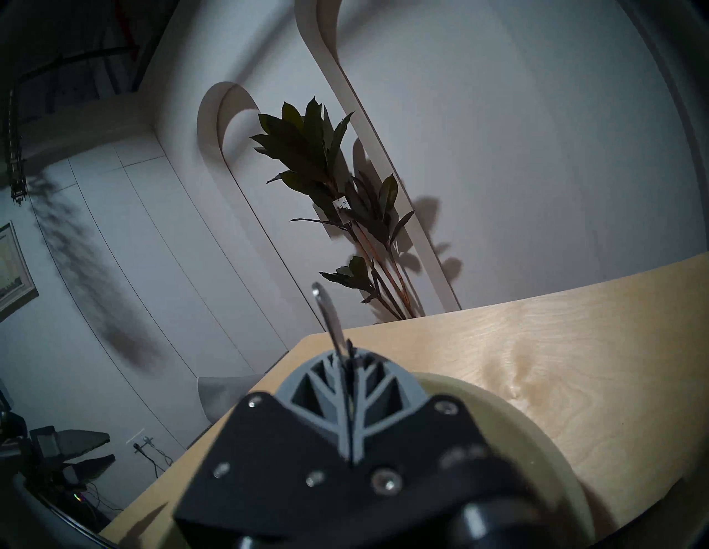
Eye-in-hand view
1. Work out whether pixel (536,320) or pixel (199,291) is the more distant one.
pixel (199,291)
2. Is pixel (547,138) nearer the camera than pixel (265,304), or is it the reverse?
pixel (547,138)
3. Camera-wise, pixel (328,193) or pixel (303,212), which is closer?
pixel (328,193)
